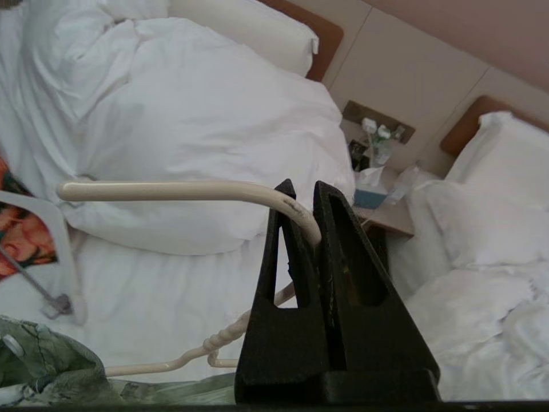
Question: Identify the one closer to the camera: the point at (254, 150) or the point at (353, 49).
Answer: The point at (254, 150)

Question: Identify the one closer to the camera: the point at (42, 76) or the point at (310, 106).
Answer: The point at (42, 76)

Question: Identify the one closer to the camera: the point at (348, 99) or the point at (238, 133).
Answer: The point at (238, 133)

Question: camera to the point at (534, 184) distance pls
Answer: 156.0 centimetres

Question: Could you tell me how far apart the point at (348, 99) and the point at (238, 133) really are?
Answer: 87.7 centimetres

